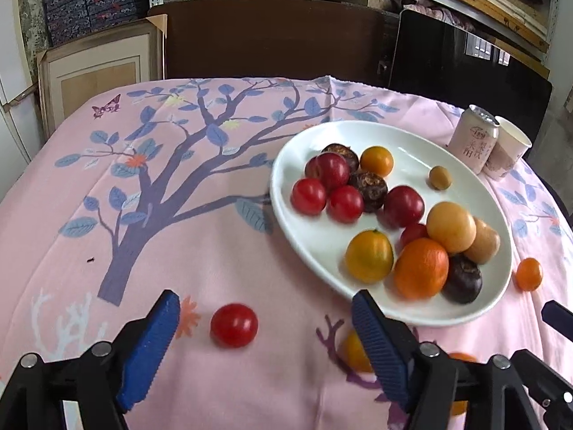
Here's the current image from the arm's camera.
Input: Compute the depth of the red tomato located at (233,325) in camera coordinates.
Output: about 159mm
Input: Find the true width of the red tomato located at (233,325).
Output: about 29mm
Input: Identify the one closer to the camera: the small orange located at (421,267) or the white plate.
Output: the small orange
